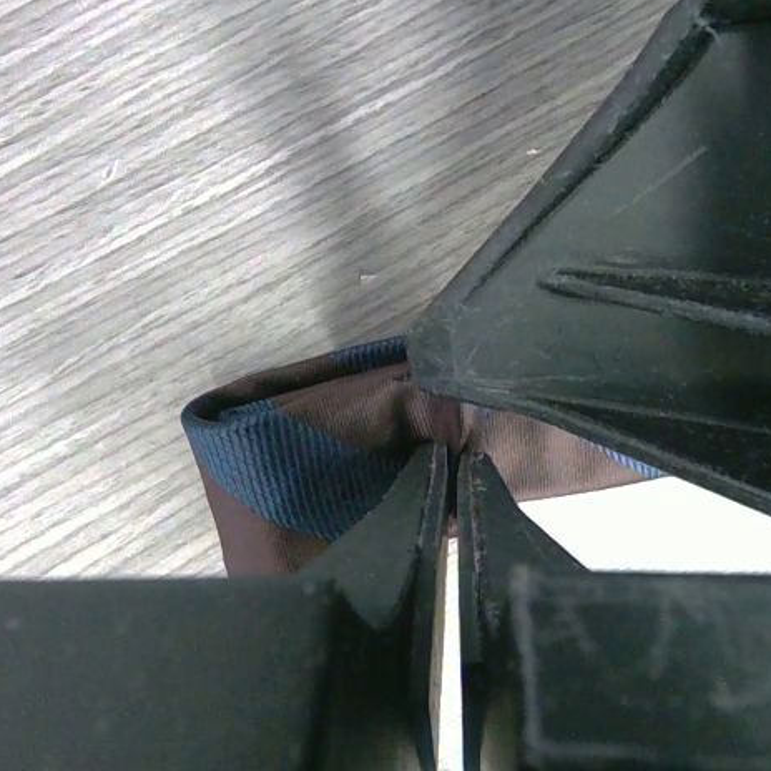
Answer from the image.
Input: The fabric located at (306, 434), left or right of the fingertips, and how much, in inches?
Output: 1.0 inches left, approximately.
